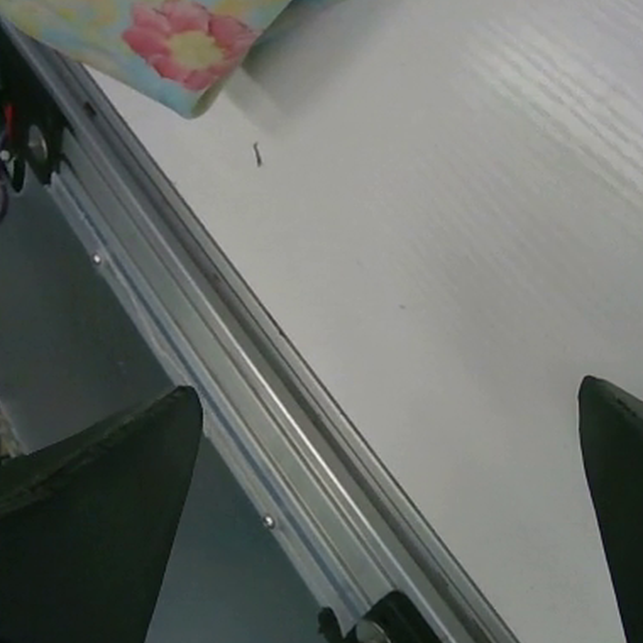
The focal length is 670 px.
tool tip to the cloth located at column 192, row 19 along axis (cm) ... 16.8
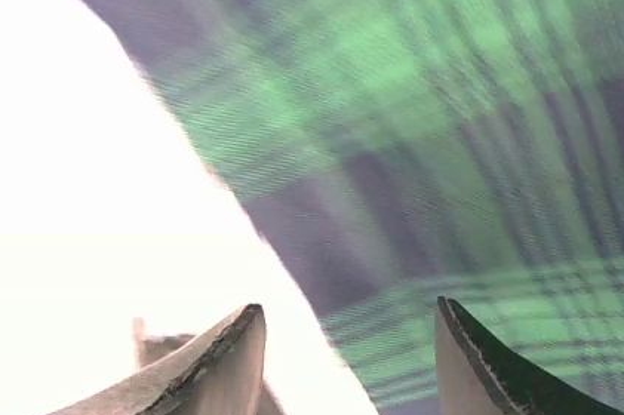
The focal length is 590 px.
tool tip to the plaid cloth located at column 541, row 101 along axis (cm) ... 2.1
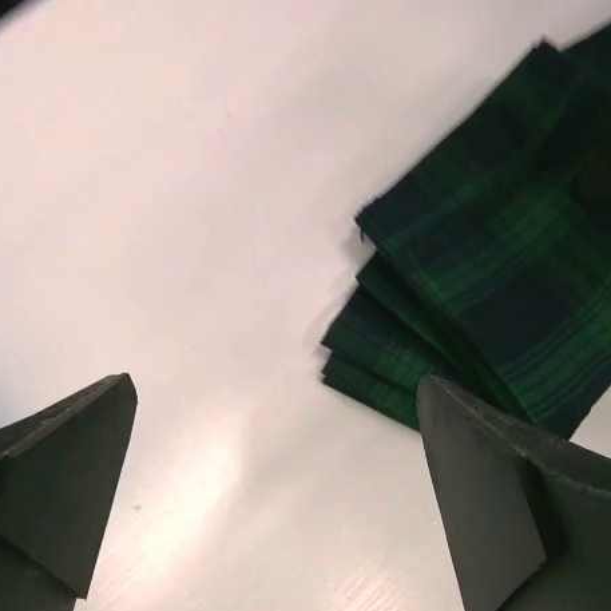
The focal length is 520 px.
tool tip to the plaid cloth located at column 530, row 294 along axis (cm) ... 15.2
